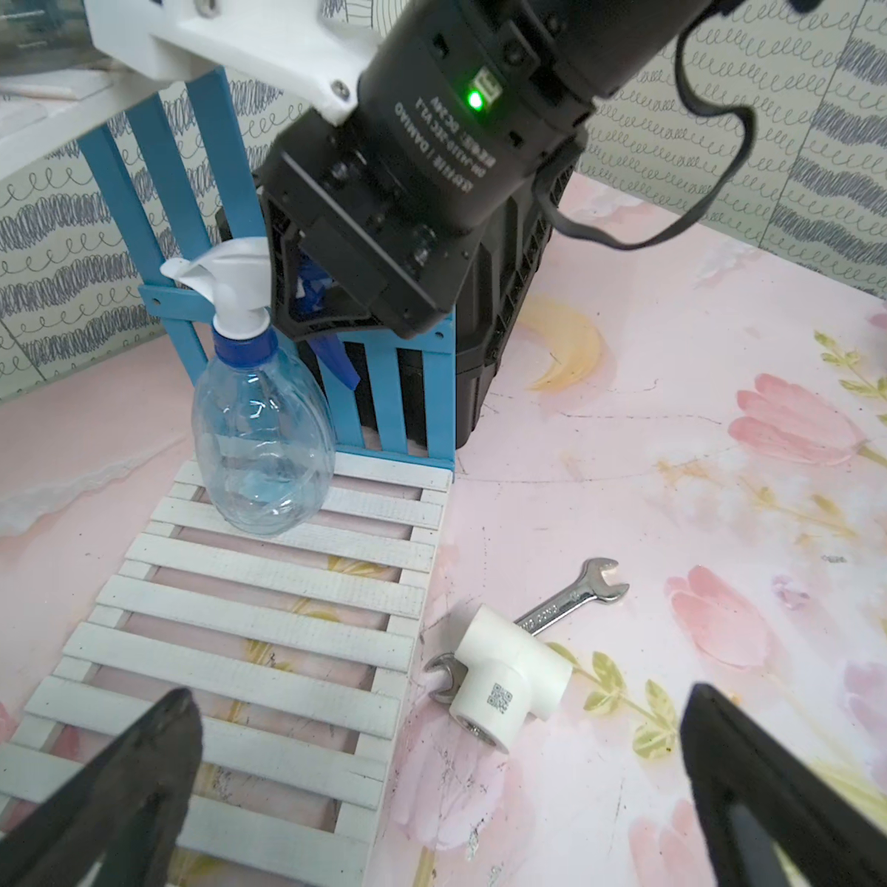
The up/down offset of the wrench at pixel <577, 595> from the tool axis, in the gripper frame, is 15.7 cm down.
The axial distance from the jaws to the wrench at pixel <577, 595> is 19.2 cm.
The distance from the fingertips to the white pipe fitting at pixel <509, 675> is 19.6 cm.
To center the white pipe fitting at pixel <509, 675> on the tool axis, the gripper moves 3.8 cm to the right and 14.6 cm down.
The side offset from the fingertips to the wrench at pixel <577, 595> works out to 9.3 cm to the right.
